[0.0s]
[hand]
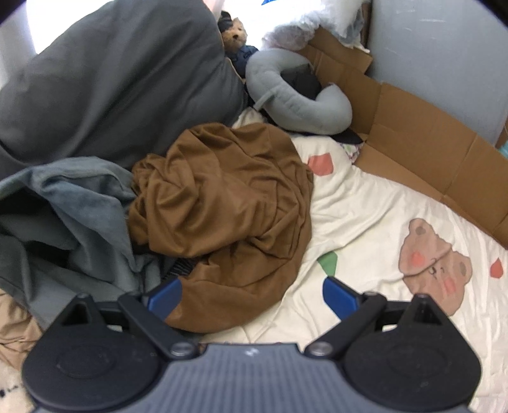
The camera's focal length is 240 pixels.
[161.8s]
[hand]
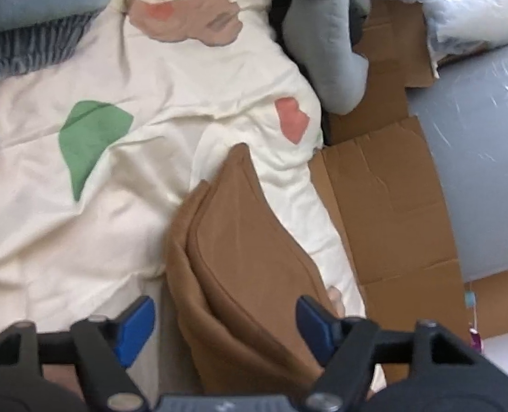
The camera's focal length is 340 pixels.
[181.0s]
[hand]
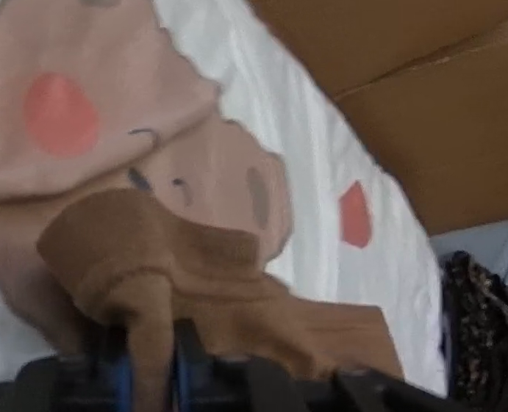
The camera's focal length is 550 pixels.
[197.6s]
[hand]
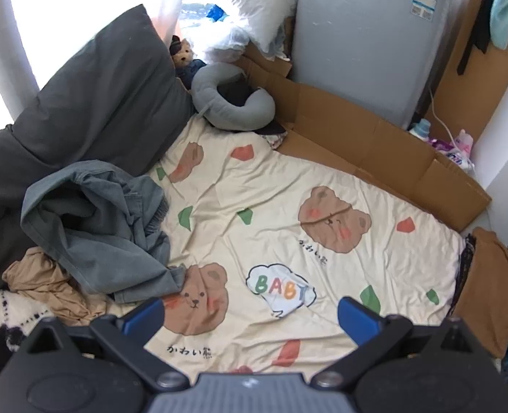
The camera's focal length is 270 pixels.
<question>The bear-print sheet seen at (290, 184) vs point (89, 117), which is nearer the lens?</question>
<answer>point (89, 117)</answer>
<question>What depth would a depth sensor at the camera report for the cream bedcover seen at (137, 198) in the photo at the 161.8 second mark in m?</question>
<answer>0.243</answer>
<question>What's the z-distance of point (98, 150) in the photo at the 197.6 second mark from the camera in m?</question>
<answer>0.624</answer>
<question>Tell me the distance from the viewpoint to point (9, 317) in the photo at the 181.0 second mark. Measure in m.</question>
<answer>0.151</answer>
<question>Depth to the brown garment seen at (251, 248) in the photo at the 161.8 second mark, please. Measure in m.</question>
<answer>0.331</answer>
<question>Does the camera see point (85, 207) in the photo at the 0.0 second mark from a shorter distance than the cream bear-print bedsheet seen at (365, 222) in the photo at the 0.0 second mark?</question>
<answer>Yes.</answer>
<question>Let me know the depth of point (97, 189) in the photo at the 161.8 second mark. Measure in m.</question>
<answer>0.200</answer>
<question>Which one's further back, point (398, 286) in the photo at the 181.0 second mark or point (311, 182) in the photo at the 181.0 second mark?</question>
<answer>point (398, 286) in the photo at the 181.0 second mark</answer>
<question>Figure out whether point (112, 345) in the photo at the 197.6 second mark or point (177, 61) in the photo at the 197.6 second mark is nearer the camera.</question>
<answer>point (112, 345) in the photo at the 197.6 second mark</answer>
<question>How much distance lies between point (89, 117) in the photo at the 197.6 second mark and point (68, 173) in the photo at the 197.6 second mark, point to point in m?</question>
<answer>0.201</answer>
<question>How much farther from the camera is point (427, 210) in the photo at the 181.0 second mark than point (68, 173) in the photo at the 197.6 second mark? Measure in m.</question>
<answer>0.157</answer>
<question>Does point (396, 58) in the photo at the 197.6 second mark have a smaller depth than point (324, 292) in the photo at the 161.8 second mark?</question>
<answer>No.</answer>
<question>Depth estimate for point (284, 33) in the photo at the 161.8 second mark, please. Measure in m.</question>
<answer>0.429</answer>
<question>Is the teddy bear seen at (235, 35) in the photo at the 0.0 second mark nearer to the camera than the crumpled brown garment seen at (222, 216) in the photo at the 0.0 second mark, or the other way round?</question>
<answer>crumpled brown garment</answer>
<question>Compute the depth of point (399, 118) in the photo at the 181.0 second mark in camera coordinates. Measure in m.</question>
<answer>0.527</answer>
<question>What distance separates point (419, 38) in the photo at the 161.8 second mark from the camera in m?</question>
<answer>0.540</answer>
